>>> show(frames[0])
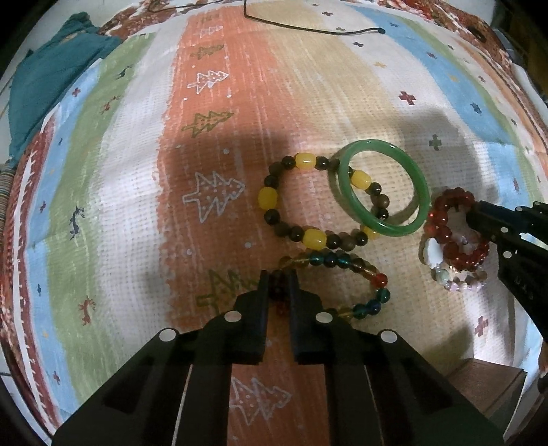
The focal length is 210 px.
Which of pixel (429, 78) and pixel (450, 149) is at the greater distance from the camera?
Pixel (429, 78).
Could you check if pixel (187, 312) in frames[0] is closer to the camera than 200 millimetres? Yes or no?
Yes.
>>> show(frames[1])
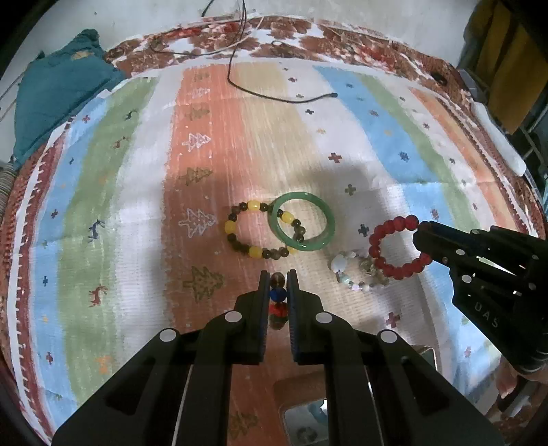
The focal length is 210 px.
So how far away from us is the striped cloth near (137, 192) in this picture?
About 220 millimetres.
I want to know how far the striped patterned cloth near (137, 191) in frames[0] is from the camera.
About 132 millimetres.
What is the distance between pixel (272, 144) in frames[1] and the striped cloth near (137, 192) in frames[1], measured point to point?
About 193 millimetres.
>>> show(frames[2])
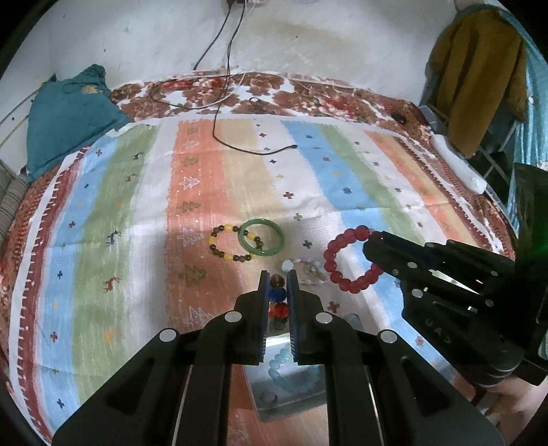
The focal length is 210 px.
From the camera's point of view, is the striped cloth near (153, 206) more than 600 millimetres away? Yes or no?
No.
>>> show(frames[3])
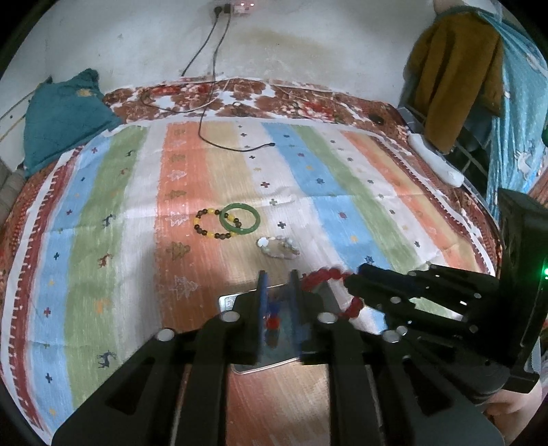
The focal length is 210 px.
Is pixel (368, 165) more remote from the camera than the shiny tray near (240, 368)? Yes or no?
Yes.
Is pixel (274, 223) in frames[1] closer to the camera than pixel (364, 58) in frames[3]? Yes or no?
Yes.
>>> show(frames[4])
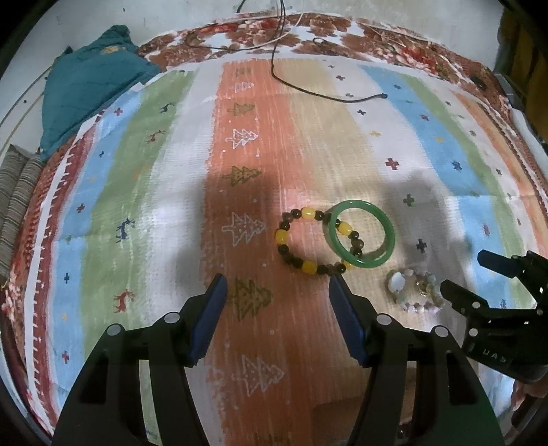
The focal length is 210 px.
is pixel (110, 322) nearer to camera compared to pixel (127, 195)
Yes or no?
Yes.
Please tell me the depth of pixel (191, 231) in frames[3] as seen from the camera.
About 337 millimetres.
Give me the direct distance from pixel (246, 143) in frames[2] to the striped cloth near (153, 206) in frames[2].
About 278 millimetres.
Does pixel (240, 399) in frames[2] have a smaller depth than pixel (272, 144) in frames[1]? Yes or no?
Yes.
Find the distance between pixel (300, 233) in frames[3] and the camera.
About 389 millimetres.
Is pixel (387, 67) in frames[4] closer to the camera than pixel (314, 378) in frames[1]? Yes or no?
No.
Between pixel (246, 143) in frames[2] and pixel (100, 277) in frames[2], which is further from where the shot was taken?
Pixel (246, 143) in frames[2].
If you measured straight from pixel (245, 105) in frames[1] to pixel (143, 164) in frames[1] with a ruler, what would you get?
About 192 millimetres.
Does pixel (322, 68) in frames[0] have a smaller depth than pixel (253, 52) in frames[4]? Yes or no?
Yes.
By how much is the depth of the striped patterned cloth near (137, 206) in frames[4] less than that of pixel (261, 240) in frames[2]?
129 millimetres.
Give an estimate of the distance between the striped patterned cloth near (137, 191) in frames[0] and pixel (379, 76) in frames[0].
About 251 millimetres.
